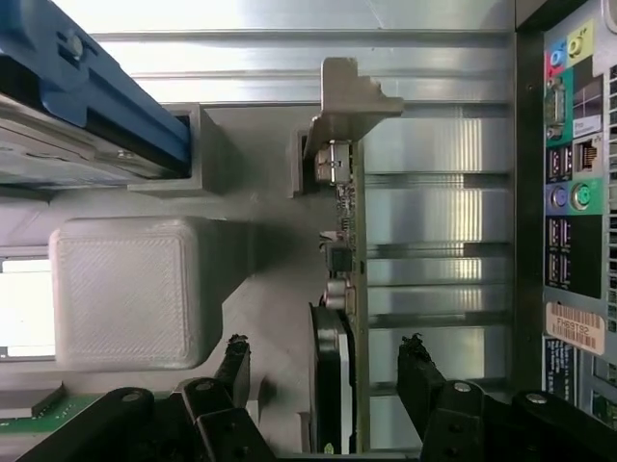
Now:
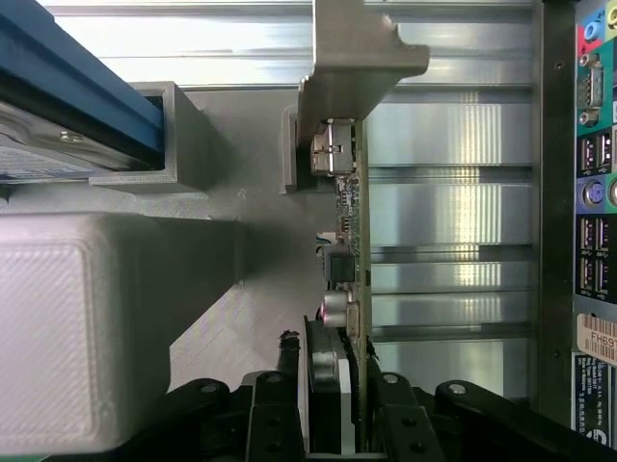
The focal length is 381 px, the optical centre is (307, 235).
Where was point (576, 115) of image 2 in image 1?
[544, 130]
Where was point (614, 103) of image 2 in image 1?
[574, 121]
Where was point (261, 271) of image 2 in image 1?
[270, 266]
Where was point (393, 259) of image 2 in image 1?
[387, 255]
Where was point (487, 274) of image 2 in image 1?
[469, 269]
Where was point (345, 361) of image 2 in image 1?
[344, 335]
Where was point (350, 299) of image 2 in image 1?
[348, 285]
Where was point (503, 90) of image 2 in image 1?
[483, 106]
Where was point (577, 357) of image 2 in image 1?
[547, 340]
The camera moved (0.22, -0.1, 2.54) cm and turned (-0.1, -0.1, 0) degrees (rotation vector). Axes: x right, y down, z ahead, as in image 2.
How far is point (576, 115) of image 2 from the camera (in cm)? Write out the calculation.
Match in image 1: (544, 130)
Lens distortion: small
With the camera's turn undone = (544, 130) rotated by (0.1, 0.1, 0) degrees = (545, 129)
Shift in x = 545 - 576 = -31 px
Pixels from centre = 545 - 307 = 238 px
Depth = (focal length * move right - pixels from centre * move ahead) / shift = (381 * 0.22 - 238 * 2.54) / (-31) = (83.82 - 604.52) / (-31) = -520.7 / (-31) = 16.8 cm
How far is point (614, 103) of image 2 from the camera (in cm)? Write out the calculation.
Match in image 1: (574, 121)
Lens distortion: small
With the camera's turn undone = (574, 121) rotated by (0.1, 0.1, 0) degrees = (575, 120)
Shift in x = 575 - 614 = -39 px
Pixels from centre = 575 - 307 = 268 px
Depth = (focal length * move right - pixels from centre * move ahead) / shift = (381 * 0.22 - 268 * 2.54) / (-39) = (83.82 - 680.72) / (-39) = -596.9 / (-39) = 15.3 cm
